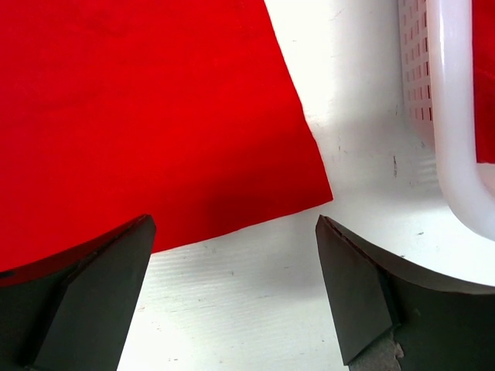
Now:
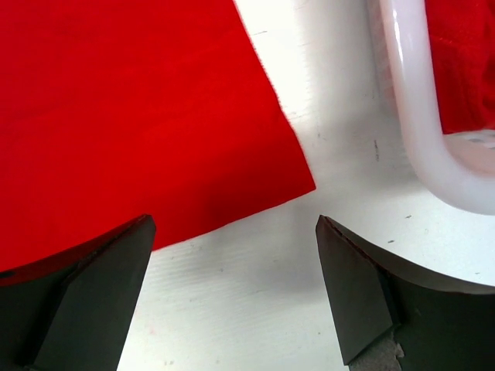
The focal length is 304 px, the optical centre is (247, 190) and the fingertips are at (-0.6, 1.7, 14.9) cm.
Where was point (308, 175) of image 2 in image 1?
[326, 185]
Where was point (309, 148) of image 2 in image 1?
[329, 159]
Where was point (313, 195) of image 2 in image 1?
[330, 206]
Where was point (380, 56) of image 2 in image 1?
[411, 74]
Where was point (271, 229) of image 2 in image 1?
[279, 233]
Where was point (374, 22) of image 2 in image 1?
[407, 41]
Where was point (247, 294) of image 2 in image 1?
[256, 298]
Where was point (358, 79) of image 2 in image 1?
[384, 95]
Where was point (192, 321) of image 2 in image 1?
[200, 321]
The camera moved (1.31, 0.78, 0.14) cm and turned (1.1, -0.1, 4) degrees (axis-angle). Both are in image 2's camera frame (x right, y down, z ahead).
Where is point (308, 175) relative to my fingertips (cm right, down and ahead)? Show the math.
In image 1: (326, 185)
Lens distortion: small
With the camera's turn undone = (326, 185) rotated by (-1.1, 0.1, -4) degrees = (326, 185)
Shift in x = 326 − 308 = 18 px
Pixels from centre = 326 − 247 = 79 px
Depth = (focal length × move right − pixels from centre × move ahead) ÷ shift = (304 × 1.31 − 79 × 0.14) ÷ 18 = (398.24 − 11.06) ÷ 18 = 387.18 ÷ 18 = 21.5 cm
Right of the camera = (x − centre x) × depth ÷ focal length = (308 − 247) × 21.5 ÷ 304 = 4.3 cm
Down from the camera = (y − centre y) × depth ÷ focal length = (175 − 190) × 21.5 ÷ 304 = -1.1 cm
Offset = (right, down, depth) − fingertips = (4.3, -1.1, 21.5) − (-0.6, 1.7, 14.9) = (4.9, -2.8, 6.6) cm
Is that point where the fingertips would close? no
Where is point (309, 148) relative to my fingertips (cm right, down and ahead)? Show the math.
In image 1: (329, 159)
Lens distortion: small
With the camera's turn undone = (329, 159) rotated by (-1.1, 0.1, -4) degrees = (327, 159)
Shift in x = 327 − 309 = 18 px
Pixels from centre = 327 − 247 = 80 px
Depth = (focal length × move right − pixels from centre × move ahead) ÷ shift = (304 × 1.31 − 80 × 0.14) ÷ 18 = (398.24 − 11.2) ÷ 18 = 387.04 ÷ 18 = 21.5 cm
Right of the camera = (x − centre x) × depth ÷ focal length = (309 − 247) × 21.5 ÷ 304 = 4.4 cm
Down from the camera = (y − centre y) × depth ÷ focal length = (148 − 190) × 21.5 ÷ 304 = -3.0 cm
Offset = (right, down, depth) − fingertips = (4.4, -3.0, 21.5) − (-0.6, 1.7, 14.9) = (5.0, -4.7, 6.6) cm
Is that point where the fingertips would close? no
